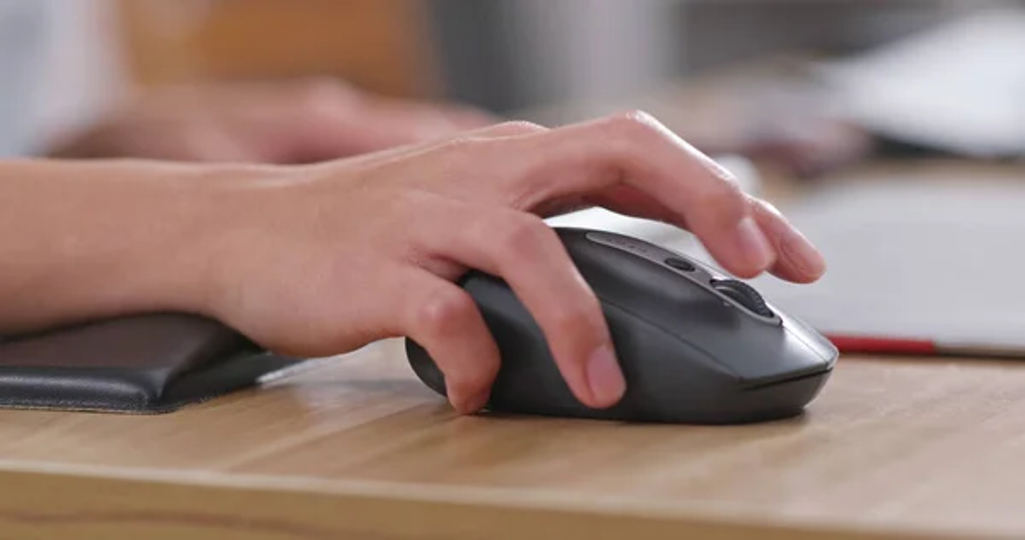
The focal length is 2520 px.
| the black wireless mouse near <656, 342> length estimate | 11.0 centimeters. |
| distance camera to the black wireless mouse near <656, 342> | 63.9 centimeters. |
